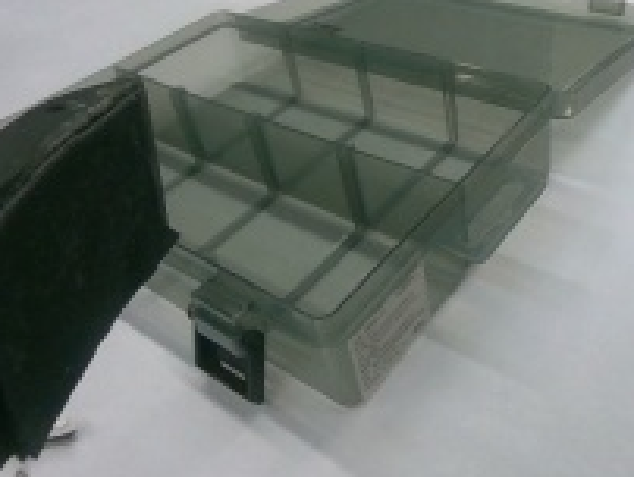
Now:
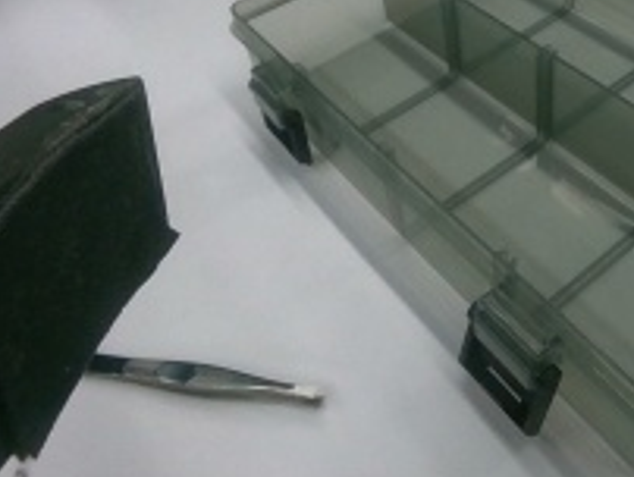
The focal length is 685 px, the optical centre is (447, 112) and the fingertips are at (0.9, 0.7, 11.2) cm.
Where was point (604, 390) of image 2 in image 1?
[290, 331]
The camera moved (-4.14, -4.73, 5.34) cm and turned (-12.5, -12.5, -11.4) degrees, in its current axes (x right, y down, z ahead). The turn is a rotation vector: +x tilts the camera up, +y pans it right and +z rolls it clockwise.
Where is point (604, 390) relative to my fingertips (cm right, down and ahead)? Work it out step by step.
Same point in image 1: (290, 331)
Lens distortion: small
Corrected for the turn = (290, 331) rotated by (12.5, 12.5, 11.4) degrees = (422, 153)
Shift in y = 153 - 390 = -237 px
Pixels from centre = 153 - 112 = 41 px
Depth = (focal length × move down - pixels from centre × move ahead) / shift = (685 × (-4.73) - 41 × 5.34) / (-237) = (-3240.05 - 218.94) / (-237) = -3458.99 / (-237) = 14.6 cm
Right of the camera = (x - centre x) × depth / focal length = (604 - 447) × 14.6 / 685 = 3.3 cm
Down from the camera = (y - centre y) × depth / focal length = (390 - 112) × 14.6 / 685 = 5.9 cm
Offset = (right, down, depth) - fingertips = (3.3, 5.9, 14.6) - (0.9, 0.7, 11.2) = (2.4, 5.2, 3.4) cm
Between the fingers? no
